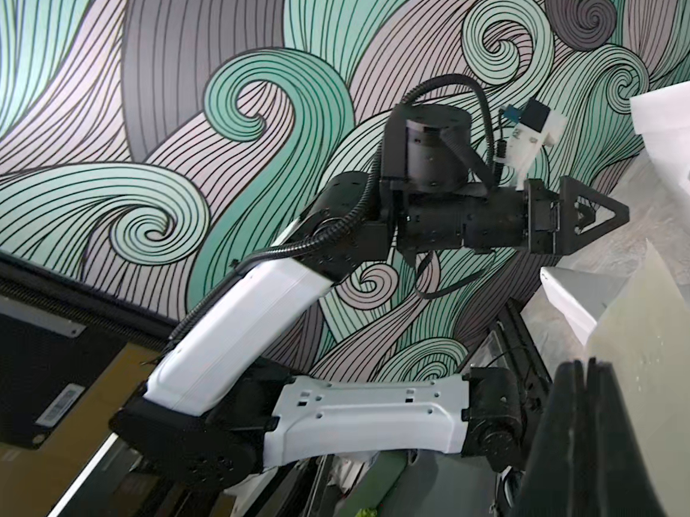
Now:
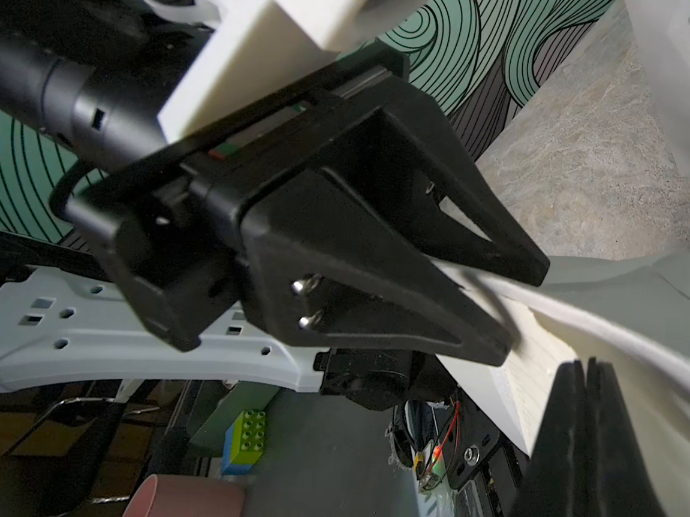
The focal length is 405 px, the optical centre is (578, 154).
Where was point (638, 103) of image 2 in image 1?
[673, 220]
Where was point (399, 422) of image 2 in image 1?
[500, 496]
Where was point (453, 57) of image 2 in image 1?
hidden
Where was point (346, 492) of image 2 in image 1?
out of view
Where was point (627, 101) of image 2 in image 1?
[664, 219]
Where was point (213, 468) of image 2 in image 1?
out of view
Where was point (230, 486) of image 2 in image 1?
out of view
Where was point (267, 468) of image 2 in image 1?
out of view
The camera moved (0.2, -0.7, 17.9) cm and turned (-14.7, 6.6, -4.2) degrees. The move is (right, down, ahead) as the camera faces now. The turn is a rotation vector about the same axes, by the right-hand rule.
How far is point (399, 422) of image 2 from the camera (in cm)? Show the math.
In image 1: (500, 496)
Lens distortion: small, but non-square pixels can throw off triangulation
Estimated depth ≈ 42.4 cm
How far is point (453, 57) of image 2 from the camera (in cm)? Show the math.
In image 1: hidden, so can't triangulate
Estimated depth ≈ 59.8 cm
